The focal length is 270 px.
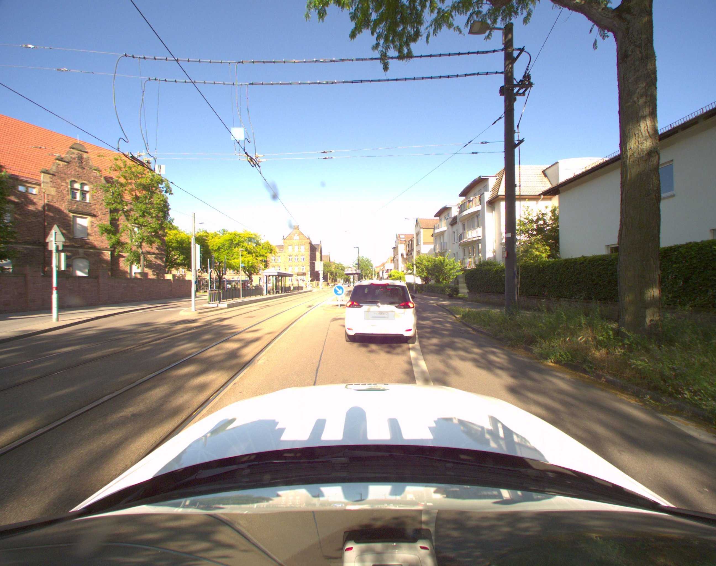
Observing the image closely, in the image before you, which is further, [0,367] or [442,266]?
[442,266]

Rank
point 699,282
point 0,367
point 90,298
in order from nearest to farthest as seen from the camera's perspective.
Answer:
point 0,367, point 699,282, point 90,298

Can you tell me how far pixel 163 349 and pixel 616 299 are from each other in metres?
9.70

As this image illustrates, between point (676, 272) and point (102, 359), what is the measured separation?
1360 centimetres

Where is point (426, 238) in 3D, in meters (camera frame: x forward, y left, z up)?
(49.68, -11.87, 7.92)

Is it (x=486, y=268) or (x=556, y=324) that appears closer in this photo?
(x=556, y=324)

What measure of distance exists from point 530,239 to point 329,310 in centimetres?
1345

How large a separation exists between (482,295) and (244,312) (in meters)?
14.4

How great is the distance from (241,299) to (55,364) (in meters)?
19.3

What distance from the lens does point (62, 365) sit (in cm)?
547

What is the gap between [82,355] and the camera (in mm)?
6139

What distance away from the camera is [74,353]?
646cm

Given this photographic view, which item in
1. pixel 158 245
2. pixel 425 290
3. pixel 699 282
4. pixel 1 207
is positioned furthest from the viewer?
pixel 158 245

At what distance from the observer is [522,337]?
624 centimetres

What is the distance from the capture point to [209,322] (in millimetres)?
11432

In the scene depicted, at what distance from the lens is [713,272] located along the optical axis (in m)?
5.96

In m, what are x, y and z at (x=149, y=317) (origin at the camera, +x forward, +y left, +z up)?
(12.97, 10.34, -1.75)

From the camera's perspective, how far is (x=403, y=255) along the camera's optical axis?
6476 cm

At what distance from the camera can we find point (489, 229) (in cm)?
2468

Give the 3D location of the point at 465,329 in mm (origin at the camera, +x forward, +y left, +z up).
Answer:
(9073, -3453, -1595)

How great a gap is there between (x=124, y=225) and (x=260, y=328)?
34.0 meters

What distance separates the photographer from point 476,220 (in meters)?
26.7

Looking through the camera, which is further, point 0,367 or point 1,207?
point 1,207
